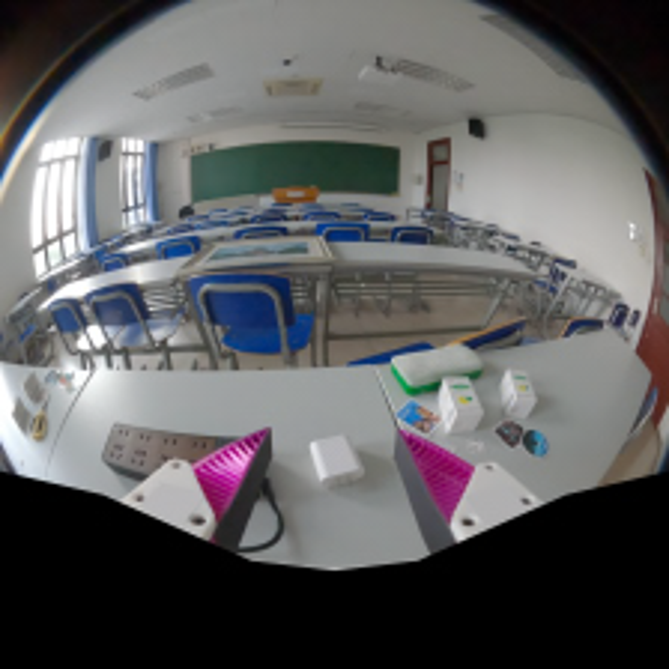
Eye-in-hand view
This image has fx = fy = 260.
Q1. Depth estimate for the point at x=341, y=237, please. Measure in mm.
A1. 1764 millimeters

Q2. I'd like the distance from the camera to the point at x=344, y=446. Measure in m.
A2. 0.282 meters

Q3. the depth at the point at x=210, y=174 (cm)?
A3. 525.3 centimeters

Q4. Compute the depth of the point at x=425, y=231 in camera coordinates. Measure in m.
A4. 1.826 meters

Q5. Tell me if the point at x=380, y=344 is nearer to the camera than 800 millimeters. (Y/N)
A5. N

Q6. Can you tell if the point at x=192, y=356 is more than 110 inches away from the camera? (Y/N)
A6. N

